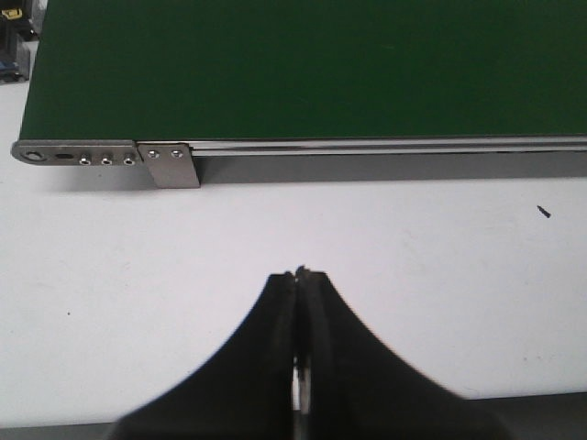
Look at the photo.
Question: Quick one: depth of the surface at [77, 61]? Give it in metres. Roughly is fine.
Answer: Roughly 0.32 metres

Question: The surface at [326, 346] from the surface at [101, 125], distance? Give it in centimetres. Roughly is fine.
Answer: Roughly 27 centimetres

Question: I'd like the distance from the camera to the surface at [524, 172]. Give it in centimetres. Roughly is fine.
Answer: Roughly 38 centimetres

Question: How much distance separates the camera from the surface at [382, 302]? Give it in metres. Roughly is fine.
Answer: Roughly 0.33 metres

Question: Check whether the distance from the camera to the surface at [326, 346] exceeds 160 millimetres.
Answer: No

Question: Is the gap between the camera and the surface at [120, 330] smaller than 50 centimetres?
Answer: Yes

